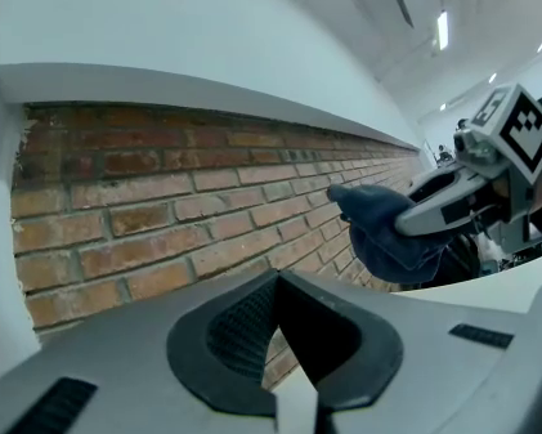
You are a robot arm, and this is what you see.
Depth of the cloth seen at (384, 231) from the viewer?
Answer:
19.3 cm.
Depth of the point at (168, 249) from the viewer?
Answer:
35.2 cm.
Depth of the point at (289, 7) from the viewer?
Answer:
95.5 cm.
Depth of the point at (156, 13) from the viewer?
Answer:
25.7 cm.
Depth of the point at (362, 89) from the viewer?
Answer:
125.0 cm.
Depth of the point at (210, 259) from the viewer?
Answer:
40.0 cm.
